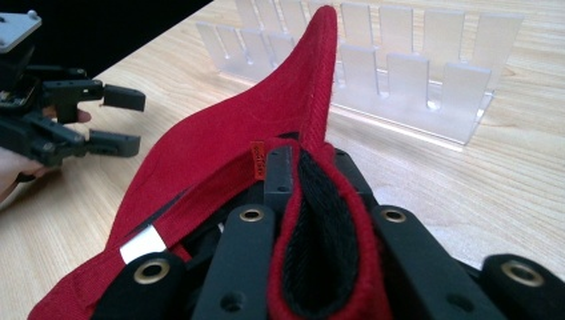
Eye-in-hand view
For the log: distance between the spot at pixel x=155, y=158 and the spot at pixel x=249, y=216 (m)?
0.218 meters

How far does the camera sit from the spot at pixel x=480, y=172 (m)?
0.204 meters

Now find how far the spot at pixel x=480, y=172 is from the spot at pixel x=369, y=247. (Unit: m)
0.185 meters

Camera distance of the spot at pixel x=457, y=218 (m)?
0.188 meters

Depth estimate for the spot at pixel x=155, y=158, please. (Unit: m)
0.266 meters

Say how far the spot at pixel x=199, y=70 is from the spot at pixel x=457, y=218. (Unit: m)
0.344 meters

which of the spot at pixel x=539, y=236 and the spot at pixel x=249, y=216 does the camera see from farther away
the spot at pixel x=539, y=236

